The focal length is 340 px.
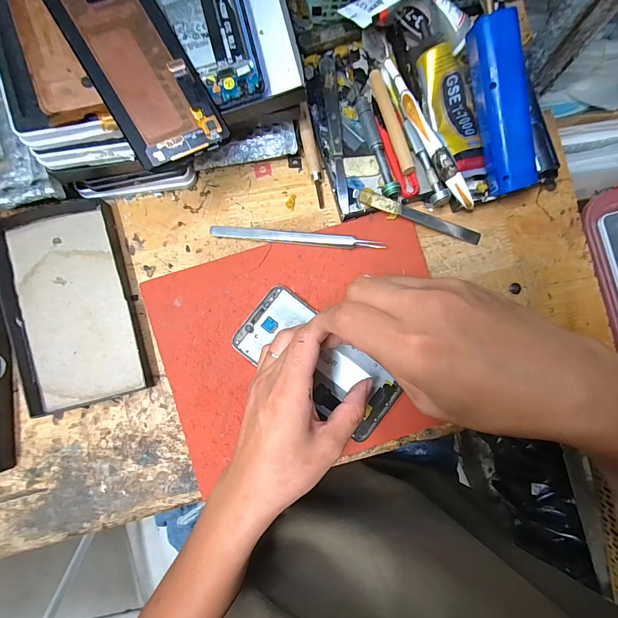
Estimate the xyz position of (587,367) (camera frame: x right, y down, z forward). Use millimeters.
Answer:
(137, 29, 153)

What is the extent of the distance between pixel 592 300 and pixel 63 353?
0.492m

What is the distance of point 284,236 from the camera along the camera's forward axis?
12.31 inches

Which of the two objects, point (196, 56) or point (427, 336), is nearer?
point (427, 336)

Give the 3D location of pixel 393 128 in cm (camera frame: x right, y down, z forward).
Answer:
(7.7, -16.0, 31.1)

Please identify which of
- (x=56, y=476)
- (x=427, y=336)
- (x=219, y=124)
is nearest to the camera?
(x=427, y=336)

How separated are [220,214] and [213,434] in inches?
7.87

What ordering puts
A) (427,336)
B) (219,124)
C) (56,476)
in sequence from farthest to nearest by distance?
1. (56,476)
2. (219,124)
3. (427,336)

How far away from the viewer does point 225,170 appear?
332 millimetres

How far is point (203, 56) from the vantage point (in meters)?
0.266

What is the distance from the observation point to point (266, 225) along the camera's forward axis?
0.326 metres

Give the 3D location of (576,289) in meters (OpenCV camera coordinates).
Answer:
(0.259, -0.018, 0.308)

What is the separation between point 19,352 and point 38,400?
0.044m

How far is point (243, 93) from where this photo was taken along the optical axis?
0.264 metres

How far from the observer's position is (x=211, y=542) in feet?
0.774

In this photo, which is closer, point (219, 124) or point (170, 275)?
point (219, 124)

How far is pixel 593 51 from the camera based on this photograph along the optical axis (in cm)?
38.8

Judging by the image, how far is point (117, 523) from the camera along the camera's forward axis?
0.981 feet

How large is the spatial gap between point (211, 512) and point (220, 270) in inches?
7.83

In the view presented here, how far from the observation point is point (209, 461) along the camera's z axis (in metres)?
0.297

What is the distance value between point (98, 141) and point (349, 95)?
0.211m

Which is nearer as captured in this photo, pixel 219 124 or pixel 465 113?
pixel 219 124
